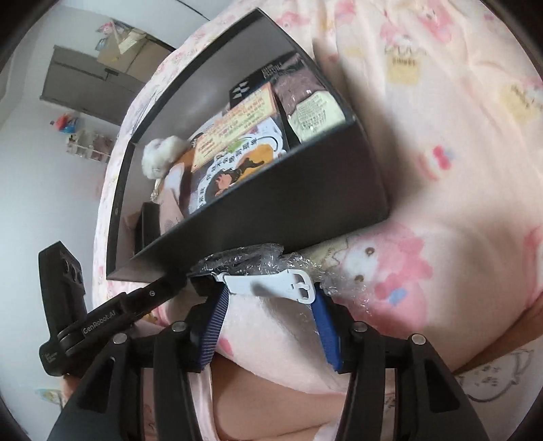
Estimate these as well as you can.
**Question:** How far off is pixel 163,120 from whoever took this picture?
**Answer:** Roughly 9.3 inches.

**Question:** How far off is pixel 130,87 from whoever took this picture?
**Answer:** Roughly 58.2 inches.

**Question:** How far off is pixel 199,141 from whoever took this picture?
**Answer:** Roughly 7.3 inches.

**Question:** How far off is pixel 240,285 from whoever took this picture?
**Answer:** Roughly 4.7 inches.

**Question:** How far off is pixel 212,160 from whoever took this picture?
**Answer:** Roughly 6.1 inches.

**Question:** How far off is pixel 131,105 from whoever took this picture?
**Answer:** Roughly 35.7 inches.

